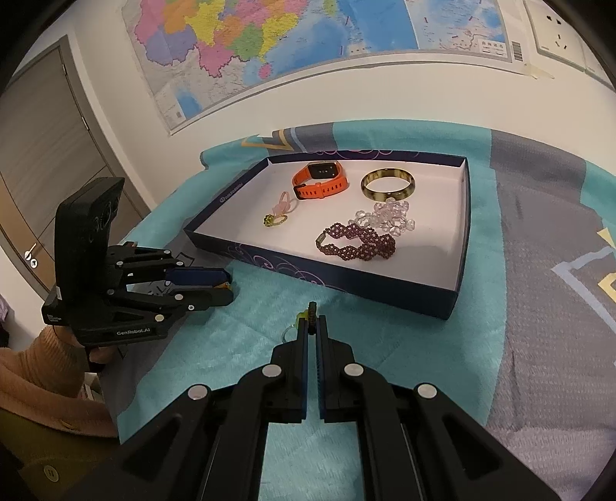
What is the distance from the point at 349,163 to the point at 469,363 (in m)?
0.265

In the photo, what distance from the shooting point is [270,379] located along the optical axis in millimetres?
72

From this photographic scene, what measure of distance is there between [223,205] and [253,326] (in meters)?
0.200

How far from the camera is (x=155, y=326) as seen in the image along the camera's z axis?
0.451 ft

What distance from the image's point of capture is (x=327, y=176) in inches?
11.59

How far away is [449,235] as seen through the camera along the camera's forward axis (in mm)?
175

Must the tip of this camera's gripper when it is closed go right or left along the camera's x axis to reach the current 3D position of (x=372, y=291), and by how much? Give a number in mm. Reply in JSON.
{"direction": "right", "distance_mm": 40}

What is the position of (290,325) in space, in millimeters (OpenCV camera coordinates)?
(-14, 43, 169)

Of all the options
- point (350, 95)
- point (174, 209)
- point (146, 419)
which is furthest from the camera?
point (174, 209)

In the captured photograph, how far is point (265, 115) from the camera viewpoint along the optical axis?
0.411m

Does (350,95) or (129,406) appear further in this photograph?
(350,95)

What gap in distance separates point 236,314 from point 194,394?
13.3 cm

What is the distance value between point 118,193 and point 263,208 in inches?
7.12

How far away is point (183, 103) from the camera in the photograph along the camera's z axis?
480mm

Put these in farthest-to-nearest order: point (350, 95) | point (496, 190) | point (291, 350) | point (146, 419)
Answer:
1. point (350, 95)
2. point (496, 190)
3. point (146, 419)
4. point (291, 350)

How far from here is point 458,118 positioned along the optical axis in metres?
0.236

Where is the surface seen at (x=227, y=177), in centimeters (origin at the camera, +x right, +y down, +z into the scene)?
(-16.9, -18.3, 43.9)

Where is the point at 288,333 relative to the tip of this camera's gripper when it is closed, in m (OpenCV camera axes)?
(-0.017, 0.012, 0.036)

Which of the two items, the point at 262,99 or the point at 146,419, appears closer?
the point at 146,419

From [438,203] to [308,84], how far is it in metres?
0.303

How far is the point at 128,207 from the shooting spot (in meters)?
1.096

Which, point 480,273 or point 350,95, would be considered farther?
point 350,95

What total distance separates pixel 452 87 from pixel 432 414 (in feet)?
1.187

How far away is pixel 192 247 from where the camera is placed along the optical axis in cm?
28.9

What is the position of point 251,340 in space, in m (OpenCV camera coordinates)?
(-0.044, 0.056, 0.169)

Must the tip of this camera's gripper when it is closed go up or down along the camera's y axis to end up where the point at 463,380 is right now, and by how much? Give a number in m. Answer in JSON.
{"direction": "down", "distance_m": 0.029}

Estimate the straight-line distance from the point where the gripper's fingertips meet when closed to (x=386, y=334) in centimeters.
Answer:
5.0
